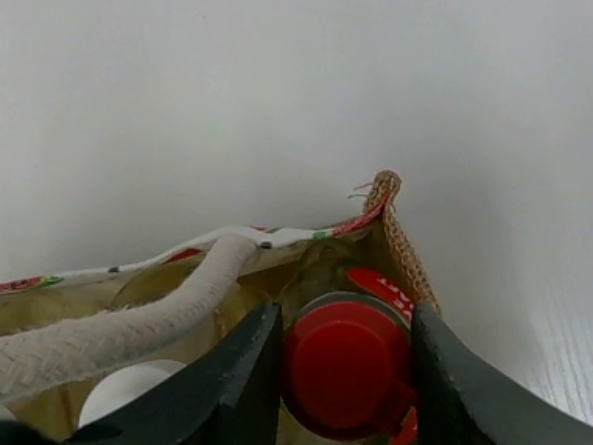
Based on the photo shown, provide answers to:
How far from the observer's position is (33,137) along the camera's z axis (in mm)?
360

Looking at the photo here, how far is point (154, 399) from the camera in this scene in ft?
0.295

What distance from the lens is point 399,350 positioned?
0.405 ft

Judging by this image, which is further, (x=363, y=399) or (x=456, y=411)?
(x=363, y=399)

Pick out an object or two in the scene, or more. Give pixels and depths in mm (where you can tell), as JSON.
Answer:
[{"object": "rope handle", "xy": [69, 353]}, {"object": "bottle", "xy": [347, 371], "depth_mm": 121}]

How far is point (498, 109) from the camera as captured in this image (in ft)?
1.091

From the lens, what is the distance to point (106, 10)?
37.0 centimetres

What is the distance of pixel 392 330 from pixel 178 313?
0.159 ft

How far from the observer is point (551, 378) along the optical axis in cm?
30.4

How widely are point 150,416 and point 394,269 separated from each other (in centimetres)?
10.6

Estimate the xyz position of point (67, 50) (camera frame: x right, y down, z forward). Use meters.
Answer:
(-0.133, -0.101, 0.368)

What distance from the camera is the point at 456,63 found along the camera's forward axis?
1.115 feet

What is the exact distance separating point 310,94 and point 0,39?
0.189 meters

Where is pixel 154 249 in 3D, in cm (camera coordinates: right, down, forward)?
(-7.7, 1.5, 34.0)

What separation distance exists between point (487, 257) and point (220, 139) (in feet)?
0.530

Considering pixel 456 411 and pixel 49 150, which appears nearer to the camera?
pixel 456 411

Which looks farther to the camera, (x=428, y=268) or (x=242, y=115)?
(x=242, y=115)

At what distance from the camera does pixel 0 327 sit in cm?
20.1
